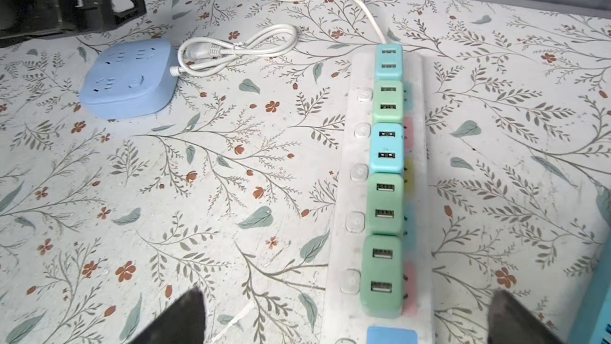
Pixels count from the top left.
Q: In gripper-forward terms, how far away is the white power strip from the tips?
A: Around 153 mm to go.
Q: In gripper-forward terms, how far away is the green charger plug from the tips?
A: Around 72 mm to go.
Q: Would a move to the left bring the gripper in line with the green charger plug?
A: no
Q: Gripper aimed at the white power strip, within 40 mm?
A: no
